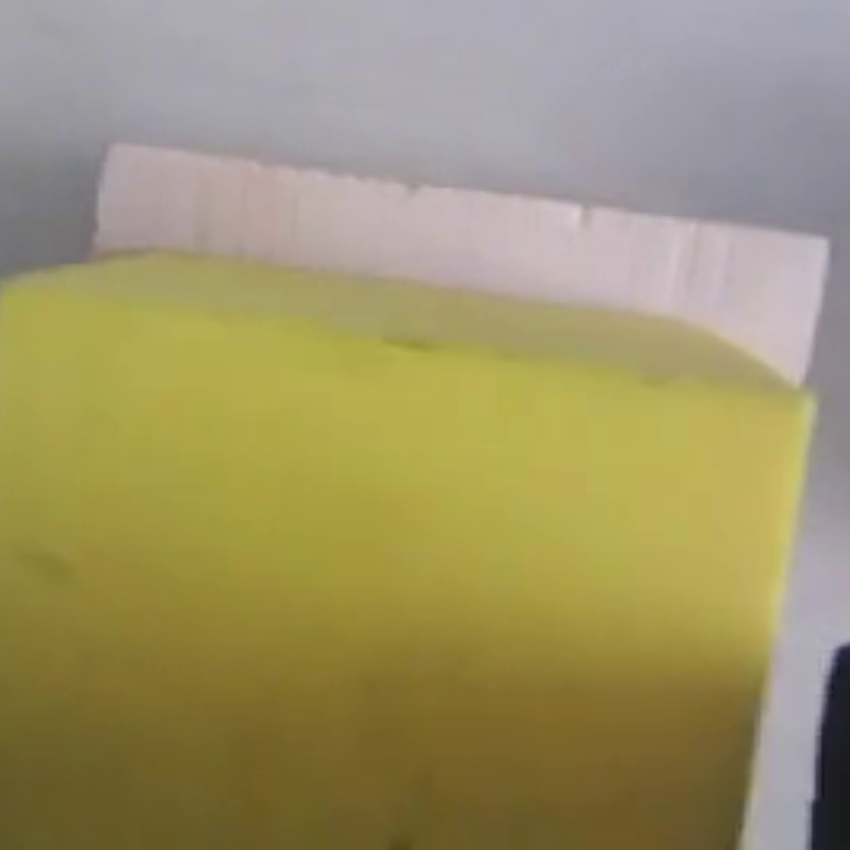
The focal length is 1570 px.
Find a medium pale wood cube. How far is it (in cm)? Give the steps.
Position in the image: (736, 281)
Edge pixels: (102, 179), (819, 311)
Span in the image = sqrt((819 - 102)^2 + (311 - 179)^2) = 729 px
Real span: about 7.9 cm
Depth = focal length * real span / span in the image = 1570 * 7.9 / 729 = 17.0 cm
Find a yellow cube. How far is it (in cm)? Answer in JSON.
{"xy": [370, 584], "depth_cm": 11.3}
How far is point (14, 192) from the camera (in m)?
0.257
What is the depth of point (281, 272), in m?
0.159
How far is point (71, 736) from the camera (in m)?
0.116
